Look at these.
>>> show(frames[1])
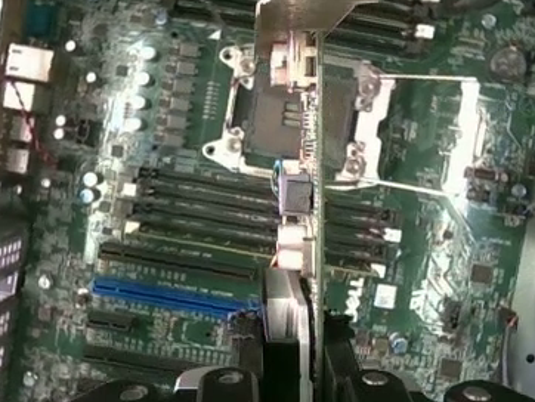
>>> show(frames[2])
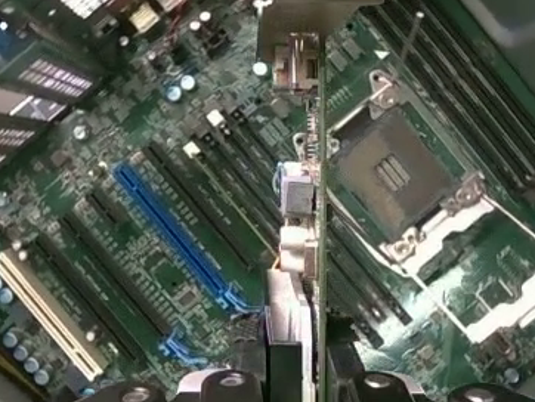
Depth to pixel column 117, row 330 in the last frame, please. About 330 mm from the camera.
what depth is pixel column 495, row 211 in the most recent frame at It's 331 mm away.
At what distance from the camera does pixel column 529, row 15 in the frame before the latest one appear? 330 mm from the camera.
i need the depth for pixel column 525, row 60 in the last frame Estimated at 315 mm.
